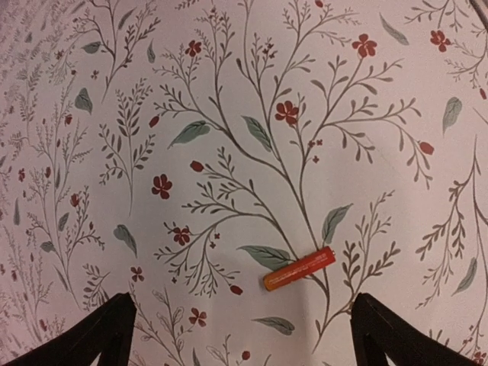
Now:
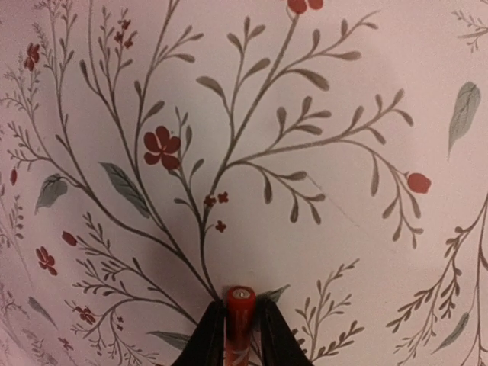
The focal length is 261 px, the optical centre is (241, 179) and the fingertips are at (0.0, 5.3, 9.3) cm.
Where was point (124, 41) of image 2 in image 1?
[269, 54]
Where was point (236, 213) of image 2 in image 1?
[326, 152]
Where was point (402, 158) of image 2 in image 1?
[416, 133]
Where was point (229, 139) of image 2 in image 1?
[325, 112]
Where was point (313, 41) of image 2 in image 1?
[370, 70]
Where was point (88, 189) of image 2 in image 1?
[227, 131]
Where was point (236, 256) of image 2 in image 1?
[322, 180]
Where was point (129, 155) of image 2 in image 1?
[265, 113]
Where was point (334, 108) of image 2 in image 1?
[379, 103]
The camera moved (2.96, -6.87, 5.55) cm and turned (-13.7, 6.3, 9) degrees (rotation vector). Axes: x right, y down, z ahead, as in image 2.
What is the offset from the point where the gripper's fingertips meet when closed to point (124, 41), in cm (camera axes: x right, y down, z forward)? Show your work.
Match in image 1: (269, 54)
Lens distortion: too large to triangulate
Depth by eye ≈ 8.2 cm
Right of the camera ≈ -4.4 cm
Down from the camera ≈ -5.2 cm
Offset = (right, down, depth) − fingertips = (-4.4, -5.2, 8.2) − (0.0, 5.3, 9.3) = (-4.4, -10.5, -1.1) cm
Between the fingers? no
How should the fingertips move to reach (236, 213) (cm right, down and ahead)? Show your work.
Match in image 1: (326, 152)
Lens distortion: small
With the camera's turn undone = (326, 152) rotated by (13.7, -6.3, -9) degrees = (289, 77)
Shift in y = 77 − 213 = -136 px
Pixels from centre = 77 − 179 = -102 px
Depth = (focal length × move down − pixels from centre × move ahead) ÷ shift = (261 × (-6.87) − (-102) × 5.55) ÷ (-136) = (-1793.07 − (-566.1)) ÷ (-136) = -1226.97 ÷ (-136) = 9.0 cm
Right of the camera = (x − centre x) × depth ÷ focal length = (236 − 241) × 9.0 ÷ 261 = -0.2 cm
Down from the camera = (y − centre y) × depth ÷ focal length = (213 − 179) × 9.0 ÷ 261 = 1.2 cm
Offset = (right, down, depth) − fingertips = (-0.2, 1.2, 9.0) − (0.0, 5.3, 9.3) = (-0.2, -4.1, -0.3) cm
Between the fingers? no
